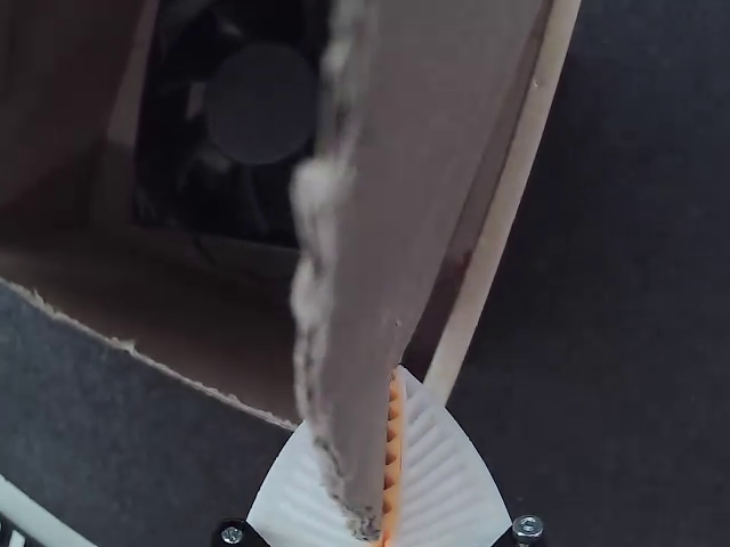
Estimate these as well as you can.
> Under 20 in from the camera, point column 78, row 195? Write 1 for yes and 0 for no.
1
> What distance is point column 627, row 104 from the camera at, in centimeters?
about 19.7 cm
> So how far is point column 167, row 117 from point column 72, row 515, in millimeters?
about 222 mm
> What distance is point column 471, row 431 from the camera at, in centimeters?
about 22.6 cm
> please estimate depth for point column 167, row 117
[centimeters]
about 20.0 cm
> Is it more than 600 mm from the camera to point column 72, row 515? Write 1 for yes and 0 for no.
0
